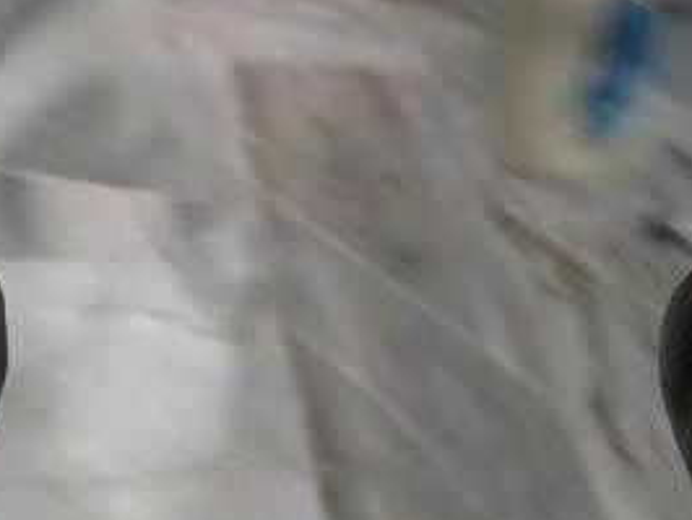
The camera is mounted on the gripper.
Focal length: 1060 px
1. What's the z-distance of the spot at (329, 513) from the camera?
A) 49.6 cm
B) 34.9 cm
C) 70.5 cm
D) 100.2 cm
D)
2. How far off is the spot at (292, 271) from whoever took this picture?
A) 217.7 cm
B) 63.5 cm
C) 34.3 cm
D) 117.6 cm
D)
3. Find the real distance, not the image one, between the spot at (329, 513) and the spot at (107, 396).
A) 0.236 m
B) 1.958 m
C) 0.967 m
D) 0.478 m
A)
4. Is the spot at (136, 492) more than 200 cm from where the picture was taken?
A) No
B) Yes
A)
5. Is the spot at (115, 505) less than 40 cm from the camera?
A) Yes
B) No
B)
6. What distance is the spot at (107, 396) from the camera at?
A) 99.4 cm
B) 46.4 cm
A)
